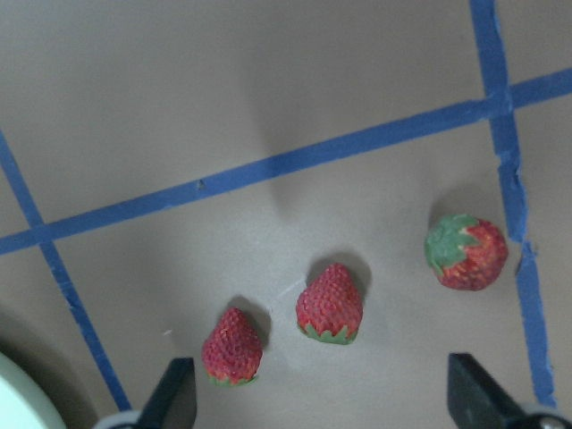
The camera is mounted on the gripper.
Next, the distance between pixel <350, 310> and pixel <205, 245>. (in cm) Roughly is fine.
Approximately 8 cm.
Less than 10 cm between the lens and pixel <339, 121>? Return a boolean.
False
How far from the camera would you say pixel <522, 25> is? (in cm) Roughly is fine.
Approximately 16 cm.
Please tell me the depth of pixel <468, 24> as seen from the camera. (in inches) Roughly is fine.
Approximately 6 in.
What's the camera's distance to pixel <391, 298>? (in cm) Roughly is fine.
Approximately 20 cm.
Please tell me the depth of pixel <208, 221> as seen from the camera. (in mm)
Approximately 207 mm.
